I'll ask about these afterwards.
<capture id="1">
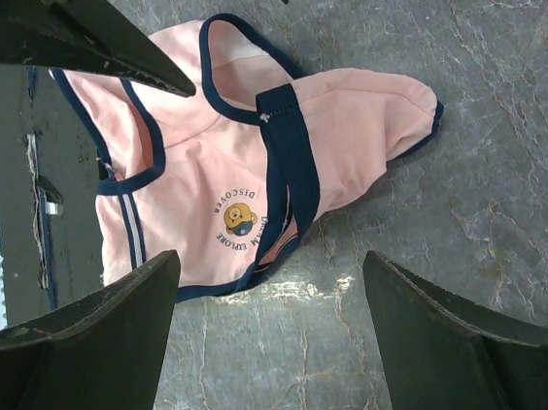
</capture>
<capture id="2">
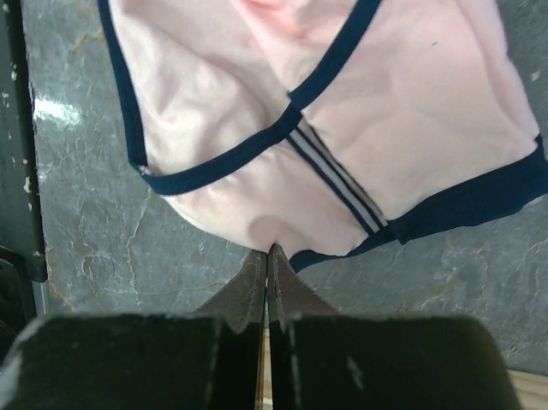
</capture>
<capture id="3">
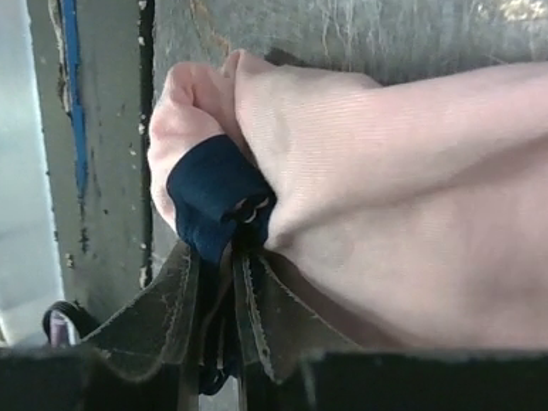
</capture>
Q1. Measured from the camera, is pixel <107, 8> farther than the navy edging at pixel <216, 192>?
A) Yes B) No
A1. A

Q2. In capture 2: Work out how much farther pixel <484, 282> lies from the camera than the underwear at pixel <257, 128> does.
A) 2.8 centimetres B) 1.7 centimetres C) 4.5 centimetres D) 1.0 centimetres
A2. C

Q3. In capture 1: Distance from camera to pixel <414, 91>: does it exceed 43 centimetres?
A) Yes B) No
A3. B

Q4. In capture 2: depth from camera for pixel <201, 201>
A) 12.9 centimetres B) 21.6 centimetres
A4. A

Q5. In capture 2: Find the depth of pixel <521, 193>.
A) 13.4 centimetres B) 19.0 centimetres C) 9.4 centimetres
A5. A

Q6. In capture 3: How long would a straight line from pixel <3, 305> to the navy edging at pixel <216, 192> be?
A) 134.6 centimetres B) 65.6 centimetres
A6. B

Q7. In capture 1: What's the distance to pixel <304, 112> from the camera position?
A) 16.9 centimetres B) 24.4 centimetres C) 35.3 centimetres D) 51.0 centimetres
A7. A

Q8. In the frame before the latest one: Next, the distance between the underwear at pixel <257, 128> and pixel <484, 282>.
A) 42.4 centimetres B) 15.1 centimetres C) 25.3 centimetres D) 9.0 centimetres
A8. B

